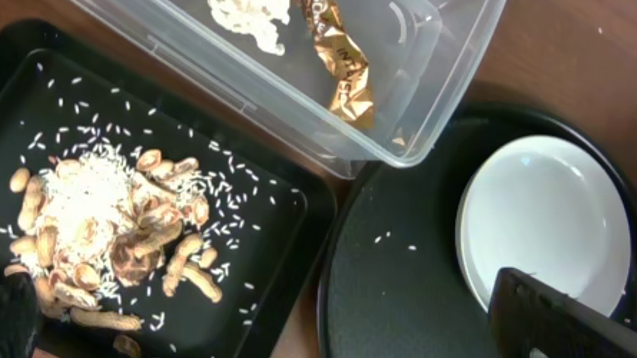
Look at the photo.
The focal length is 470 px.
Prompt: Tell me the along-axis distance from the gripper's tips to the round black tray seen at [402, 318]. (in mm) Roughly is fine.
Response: 215 mm

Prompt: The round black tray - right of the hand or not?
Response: yes

